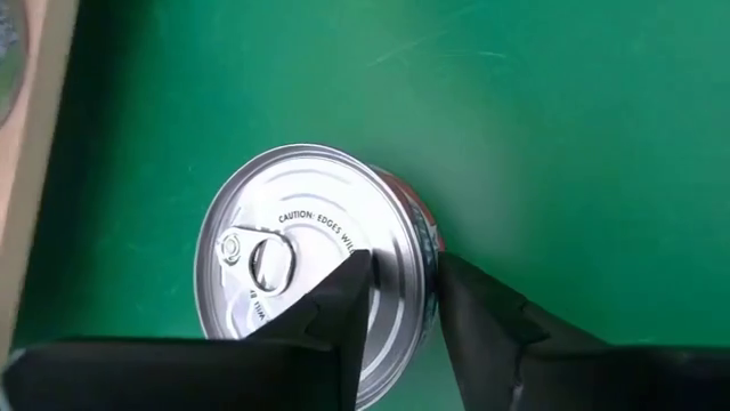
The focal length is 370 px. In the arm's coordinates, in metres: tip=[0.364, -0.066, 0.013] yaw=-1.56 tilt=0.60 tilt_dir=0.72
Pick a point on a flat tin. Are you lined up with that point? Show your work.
Flat tin: at (309, 263)
Where the gripper would land if lowered straight down: (402, 273)
Error right in the image: about -0.027 m
Error up in the image: about 0.003 m
Image right, in the arm's axes = (cos(yaw), sin(yaw)) = (cos(-1.56), sin(-1.56)) = (0.011, -1.000)
Image up, in the arm's axes = (-sin(yaw), cos(yaw)) = (1.000, 0.011)
Move = error right * image right + error up * image up = -0.027 * (0.011, -1.000) + 0.003 * (1.000, 0.011) = (0.003, 0.027) m
New position = tip + move = (0.364, -0.066) + (0.003, 0.027) = (0.367, -0.039) m
Length of the move = sqrt(0.003^2 + 0.027^2) = 0.027 m
Lined up (within 0.02 m)? 0.027 >= 0.02, so no
